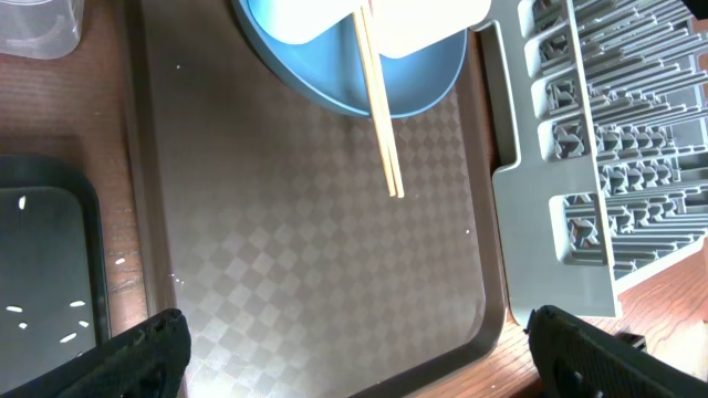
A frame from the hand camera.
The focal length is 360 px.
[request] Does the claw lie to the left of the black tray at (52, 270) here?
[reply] No
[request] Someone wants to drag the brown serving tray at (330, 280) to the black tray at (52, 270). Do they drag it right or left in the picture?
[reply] Left
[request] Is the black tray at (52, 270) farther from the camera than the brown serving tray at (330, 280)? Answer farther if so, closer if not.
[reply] Closer
